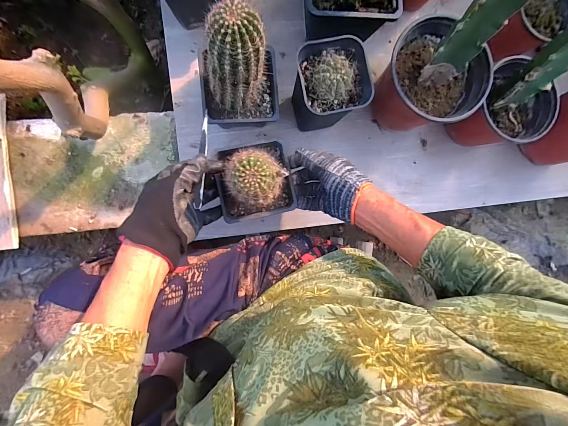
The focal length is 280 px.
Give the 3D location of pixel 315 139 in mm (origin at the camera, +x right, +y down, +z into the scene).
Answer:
(58, -134, 511)

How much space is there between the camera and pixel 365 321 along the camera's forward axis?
0.21 meters

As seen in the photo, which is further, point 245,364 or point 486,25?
point 486,25

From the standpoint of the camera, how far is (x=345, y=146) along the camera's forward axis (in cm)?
51.7

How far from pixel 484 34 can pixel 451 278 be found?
29.7 cm

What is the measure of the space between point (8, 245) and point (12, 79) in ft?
1.22

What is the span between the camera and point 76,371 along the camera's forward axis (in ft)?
0.71

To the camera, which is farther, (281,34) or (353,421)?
(281,34)

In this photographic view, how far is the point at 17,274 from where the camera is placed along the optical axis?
0.70 meters

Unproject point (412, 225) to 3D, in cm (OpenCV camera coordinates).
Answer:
(14.4, 1.4, 31.4)

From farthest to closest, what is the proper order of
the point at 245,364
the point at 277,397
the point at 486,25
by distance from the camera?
the point at 486,25 → the point at 245,364 → the point at 277,397

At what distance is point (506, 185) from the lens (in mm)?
571

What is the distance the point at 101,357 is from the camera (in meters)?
0.23

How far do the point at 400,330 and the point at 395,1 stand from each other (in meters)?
0.46

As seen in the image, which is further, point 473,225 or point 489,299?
point 473,225

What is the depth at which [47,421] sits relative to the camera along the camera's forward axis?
0.651ft

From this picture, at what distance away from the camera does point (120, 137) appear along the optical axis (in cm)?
48.6

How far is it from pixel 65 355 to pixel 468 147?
0.68 metres

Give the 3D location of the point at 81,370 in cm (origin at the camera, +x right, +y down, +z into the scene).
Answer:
(-15.8, 12.3, 21.8)

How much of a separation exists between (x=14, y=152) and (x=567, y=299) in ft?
2.46

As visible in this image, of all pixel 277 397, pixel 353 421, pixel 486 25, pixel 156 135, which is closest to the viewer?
pixel 353 421

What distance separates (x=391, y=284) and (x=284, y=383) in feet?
0.72

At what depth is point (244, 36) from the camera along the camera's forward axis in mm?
279
